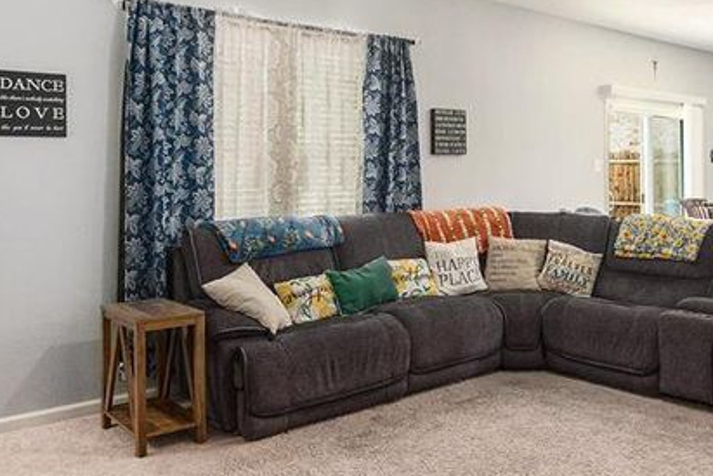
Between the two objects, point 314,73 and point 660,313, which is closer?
point 660,313

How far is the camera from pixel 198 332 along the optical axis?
384 cm

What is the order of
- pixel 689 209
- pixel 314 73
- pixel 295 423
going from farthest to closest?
pixel 689 209 > pixel 314 73 > pixel 295 423

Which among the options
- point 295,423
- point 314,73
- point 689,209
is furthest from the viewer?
point 689,209

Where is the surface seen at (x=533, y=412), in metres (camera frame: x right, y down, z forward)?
(0.92, 0.89, 4.04)

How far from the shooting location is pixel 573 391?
4.39 m

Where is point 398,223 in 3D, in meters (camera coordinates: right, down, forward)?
(0.29, -0.11, 5.12)

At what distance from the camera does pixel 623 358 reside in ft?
14.2

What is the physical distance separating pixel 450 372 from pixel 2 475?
225cm

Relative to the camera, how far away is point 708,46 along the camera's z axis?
8.07 meters

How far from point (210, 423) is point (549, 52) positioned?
4.37 metres

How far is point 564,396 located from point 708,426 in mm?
787

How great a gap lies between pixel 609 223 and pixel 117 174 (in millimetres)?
3150

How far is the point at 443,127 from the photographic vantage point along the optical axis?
584 centimetres

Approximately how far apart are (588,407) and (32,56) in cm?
340

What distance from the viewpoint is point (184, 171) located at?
4.49 meters

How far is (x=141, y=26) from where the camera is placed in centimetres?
428

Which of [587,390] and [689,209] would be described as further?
[689,209]

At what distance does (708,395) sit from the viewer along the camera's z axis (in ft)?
13.0

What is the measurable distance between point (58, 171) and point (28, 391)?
1.11 meters

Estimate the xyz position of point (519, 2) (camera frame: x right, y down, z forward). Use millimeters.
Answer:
(1372, -1975, 6218)

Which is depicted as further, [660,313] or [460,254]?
[460,254]

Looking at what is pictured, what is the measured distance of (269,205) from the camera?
496 centimetres
